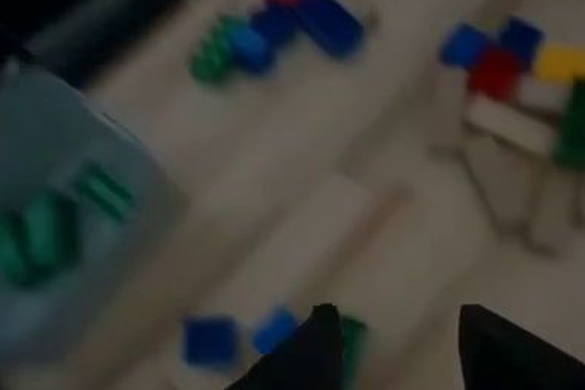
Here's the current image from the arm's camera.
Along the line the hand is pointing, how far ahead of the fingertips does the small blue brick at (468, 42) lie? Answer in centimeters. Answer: 33.7 cm
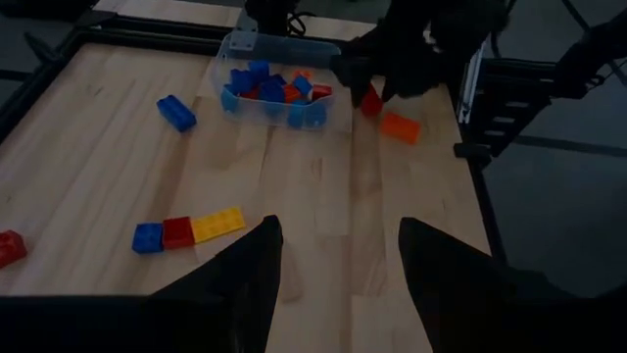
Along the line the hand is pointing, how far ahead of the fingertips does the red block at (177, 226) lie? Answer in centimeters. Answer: 25.5 cm
